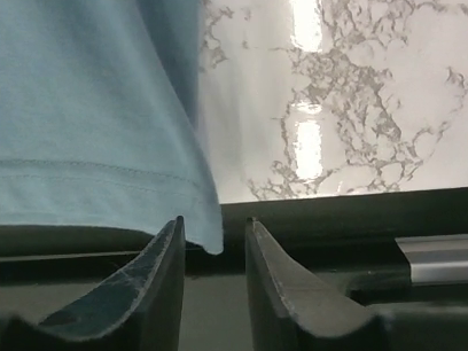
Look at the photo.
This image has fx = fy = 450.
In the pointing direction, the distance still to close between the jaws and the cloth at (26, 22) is 0.054 metres.
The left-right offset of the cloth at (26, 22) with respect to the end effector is 0.062 metres to the left.
